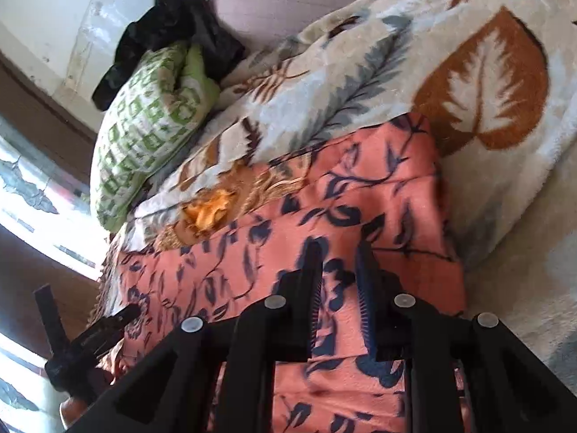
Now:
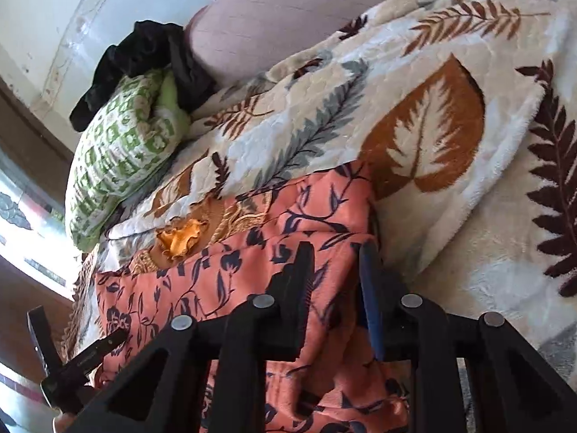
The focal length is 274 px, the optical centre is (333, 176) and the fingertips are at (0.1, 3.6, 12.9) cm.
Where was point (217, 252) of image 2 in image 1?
[245, 224]
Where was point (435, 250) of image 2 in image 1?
[511, 219]
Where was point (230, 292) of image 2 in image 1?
[257, 269]
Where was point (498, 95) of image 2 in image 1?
[559, 47]
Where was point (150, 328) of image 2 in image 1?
[171, 311]
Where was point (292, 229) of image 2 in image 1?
[337, 194]
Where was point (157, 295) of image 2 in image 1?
[180, 274]
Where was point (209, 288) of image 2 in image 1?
[238, 265]
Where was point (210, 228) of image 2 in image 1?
[240, 198]
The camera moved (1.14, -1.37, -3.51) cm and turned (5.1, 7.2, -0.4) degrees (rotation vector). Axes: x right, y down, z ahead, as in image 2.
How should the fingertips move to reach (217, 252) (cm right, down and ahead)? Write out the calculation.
In image 1: (245, 224)
Lens distortion: too large to triangulate
Depth by eye ≈ 24.7 cm
Right of the camera ≈ -11.6 cm
Down from the camera ≈ 7.6 cm
Offset = (right, down, depth) - fingertips = (-11.6, 7.6, 24.7) - (0.1, 3.6, 12.9) = (-11.7, 4.0, 11.8) cm
If I closed now, would that point be between the fingertips? no
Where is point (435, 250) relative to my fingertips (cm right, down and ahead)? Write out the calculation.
In image 1: (511, 219)
Lens distortion: too large to triangulate
Depth by eye ≈ 16.4 cm
Right of the camera ≈ 6.6 cm
Down from the camera ≈ 4.7 cm
Offset = (right, down, depth) - fingertips = (6.6, 4.7, 16.4) - (0.1, 3.6, 12.9) = (6.5, 1.1, 3.5) cm
If I closed now, would that point be between the fingertips? no
